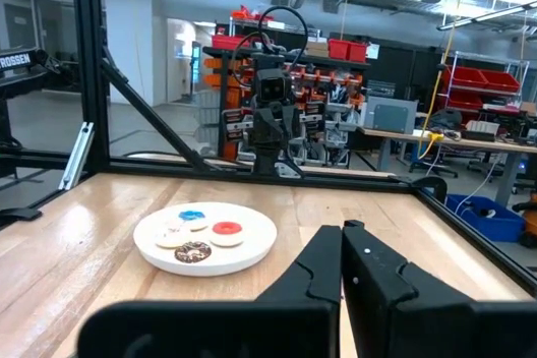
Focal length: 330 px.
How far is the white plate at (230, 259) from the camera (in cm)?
43.3
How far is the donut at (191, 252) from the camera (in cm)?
39.2
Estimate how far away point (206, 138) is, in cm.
254.8
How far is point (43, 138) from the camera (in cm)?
281.3
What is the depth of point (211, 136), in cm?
254.0
